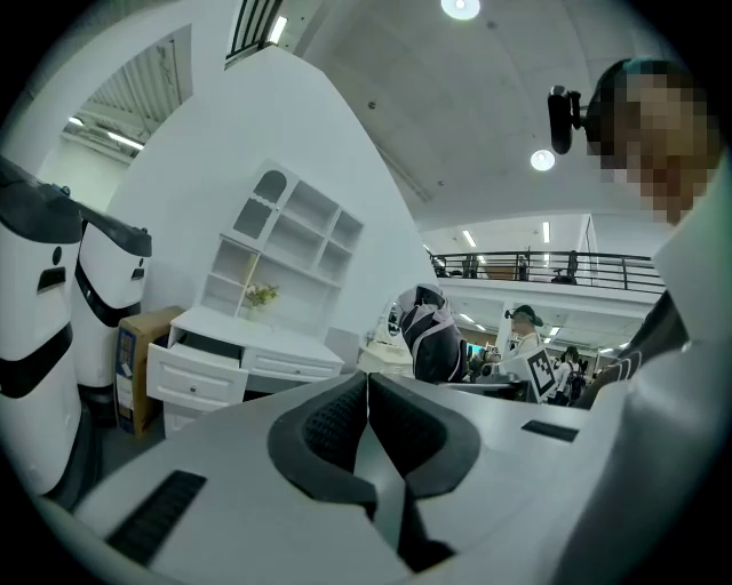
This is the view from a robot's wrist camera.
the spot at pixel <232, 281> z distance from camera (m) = 1.0
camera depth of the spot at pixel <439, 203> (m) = 5.7
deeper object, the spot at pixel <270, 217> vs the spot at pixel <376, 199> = spot at pixel <376, 199>
